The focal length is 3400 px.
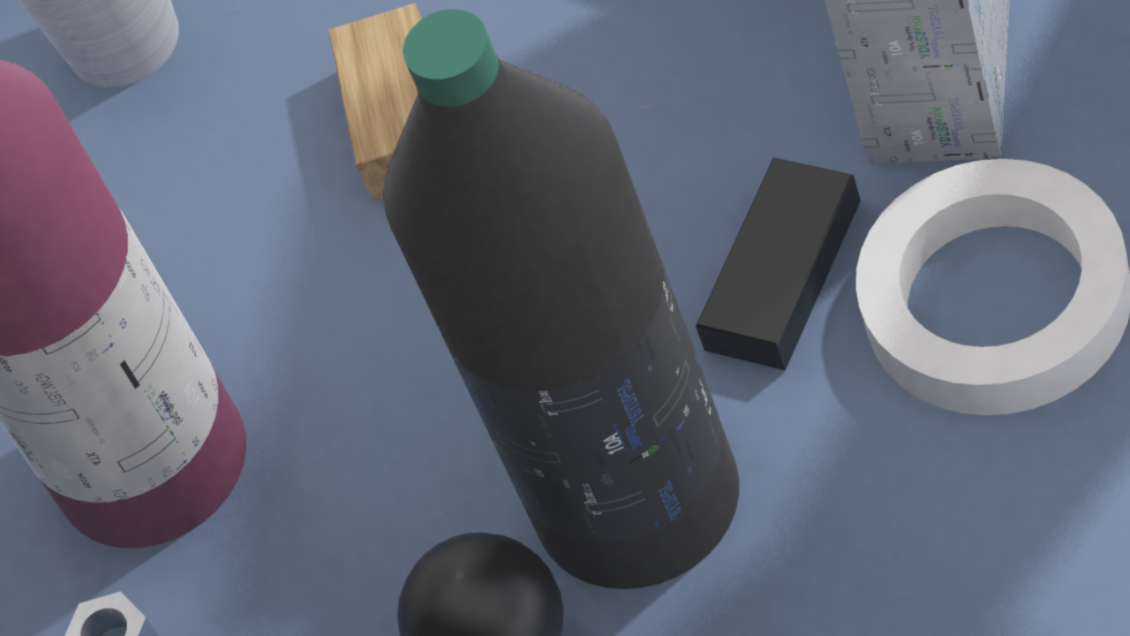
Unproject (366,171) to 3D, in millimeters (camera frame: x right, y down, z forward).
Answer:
(-88, -65, 1514)

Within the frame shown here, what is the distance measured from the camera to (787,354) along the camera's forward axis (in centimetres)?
142.8

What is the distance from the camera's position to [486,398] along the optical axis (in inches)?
50.77

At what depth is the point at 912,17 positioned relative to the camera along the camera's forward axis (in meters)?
1.389

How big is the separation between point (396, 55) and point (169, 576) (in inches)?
10.36

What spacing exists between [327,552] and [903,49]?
0.321 m

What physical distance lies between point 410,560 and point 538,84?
295 mm

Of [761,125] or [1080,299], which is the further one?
[761,125]

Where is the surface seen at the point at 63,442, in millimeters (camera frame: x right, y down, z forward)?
(-205, 51, 1387)

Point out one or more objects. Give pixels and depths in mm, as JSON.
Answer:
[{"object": "bottle", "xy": [557, 311], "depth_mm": 1226}]

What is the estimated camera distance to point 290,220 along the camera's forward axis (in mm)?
1537

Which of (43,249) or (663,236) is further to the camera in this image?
(663,236)

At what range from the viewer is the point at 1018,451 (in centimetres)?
138.5

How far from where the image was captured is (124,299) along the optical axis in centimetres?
134.7

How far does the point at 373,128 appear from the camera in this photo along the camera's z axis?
1.518m

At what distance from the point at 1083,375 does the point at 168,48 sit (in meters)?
0.477

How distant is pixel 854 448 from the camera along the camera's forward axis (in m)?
1.404

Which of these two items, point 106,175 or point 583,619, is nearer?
point 583,619
